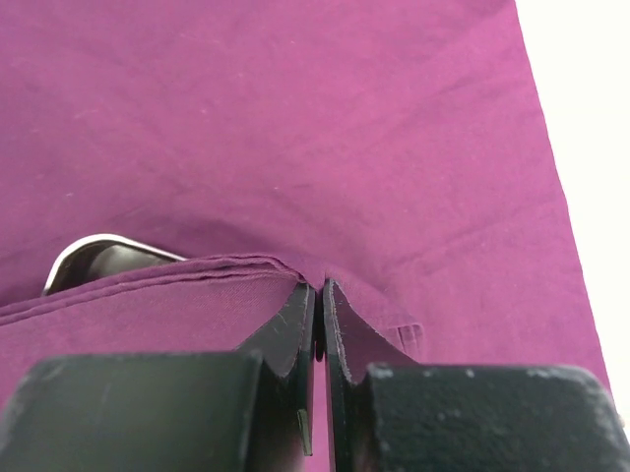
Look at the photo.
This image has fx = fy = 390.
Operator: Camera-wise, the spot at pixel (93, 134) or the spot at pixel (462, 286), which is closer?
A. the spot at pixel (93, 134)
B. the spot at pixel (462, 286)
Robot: A.
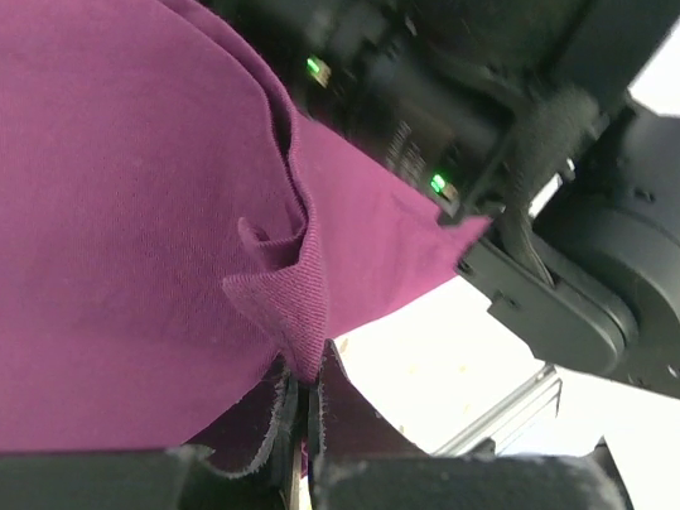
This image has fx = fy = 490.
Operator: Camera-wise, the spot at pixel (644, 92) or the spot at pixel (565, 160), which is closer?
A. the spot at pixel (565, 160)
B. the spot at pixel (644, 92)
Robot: A.
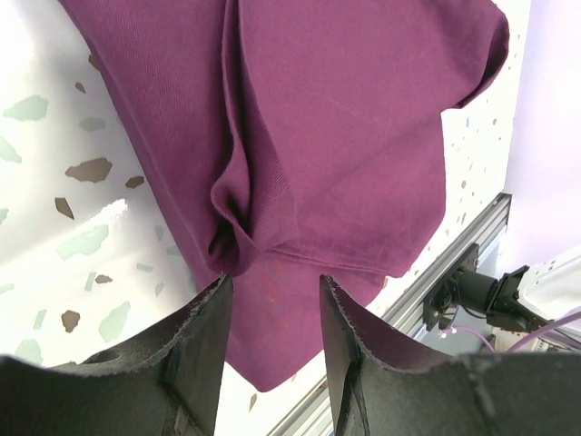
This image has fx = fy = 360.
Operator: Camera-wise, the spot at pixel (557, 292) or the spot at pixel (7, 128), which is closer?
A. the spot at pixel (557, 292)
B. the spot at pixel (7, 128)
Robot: B.
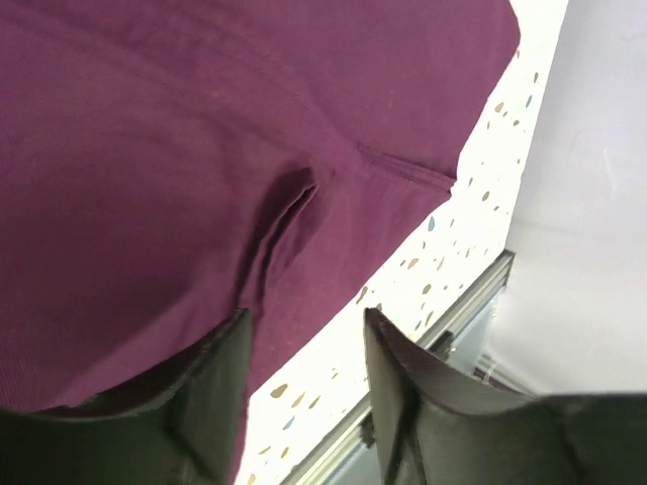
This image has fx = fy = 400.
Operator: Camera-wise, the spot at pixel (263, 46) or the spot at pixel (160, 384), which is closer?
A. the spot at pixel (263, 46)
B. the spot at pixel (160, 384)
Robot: B.
